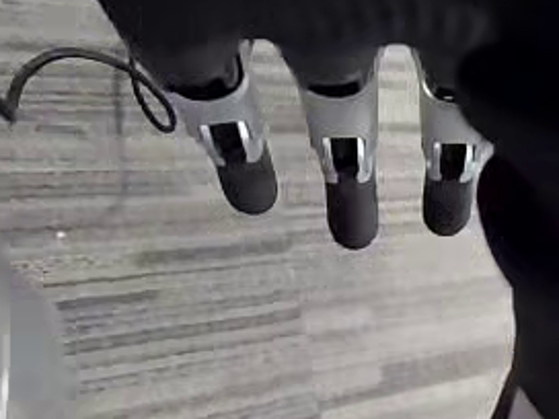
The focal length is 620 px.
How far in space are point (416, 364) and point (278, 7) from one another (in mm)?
647

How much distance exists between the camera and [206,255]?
64.9cm

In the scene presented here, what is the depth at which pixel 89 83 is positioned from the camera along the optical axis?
65.2 centimetres

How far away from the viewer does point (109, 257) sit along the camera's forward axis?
623 millimetres

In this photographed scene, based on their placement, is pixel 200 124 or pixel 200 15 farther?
pixel 200 124

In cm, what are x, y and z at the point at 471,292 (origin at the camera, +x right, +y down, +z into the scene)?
(22.8, 9.9, 72.3)

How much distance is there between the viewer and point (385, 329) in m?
0.685

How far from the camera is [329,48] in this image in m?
0.099

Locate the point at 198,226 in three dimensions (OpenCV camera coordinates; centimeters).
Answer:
(-7.7, 2.1, 65.2)

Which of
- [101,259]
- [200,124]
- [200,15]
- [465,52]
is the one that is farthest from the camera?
[101,259]

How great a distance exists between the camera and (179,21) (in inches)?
3.98

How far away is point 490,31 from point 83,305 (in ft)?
1.920

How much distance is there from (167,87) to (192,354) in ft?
1.692

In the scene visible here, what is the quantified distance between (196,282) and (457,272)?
0.989 feet

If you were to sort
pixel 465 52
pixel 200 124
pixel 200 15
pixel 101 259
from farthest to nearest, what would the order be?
pixel 101 259 > pixel 200 124 > pixel 200 15 > pixel 465 52

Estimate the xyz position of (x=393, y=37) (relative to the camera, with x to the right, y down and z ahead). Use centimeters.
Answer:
(1.6, -2.3, 9.1)

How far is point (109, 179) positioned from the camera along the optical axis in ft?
2.095

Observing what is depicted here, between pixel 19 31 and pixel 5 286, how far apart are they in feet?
1.531

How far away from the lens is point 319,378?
2.144 ft

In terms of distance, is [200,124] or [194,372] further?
[194,372]

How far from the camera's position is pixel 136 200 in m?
0.641

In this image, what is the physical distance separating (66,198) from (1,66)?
11.9cm
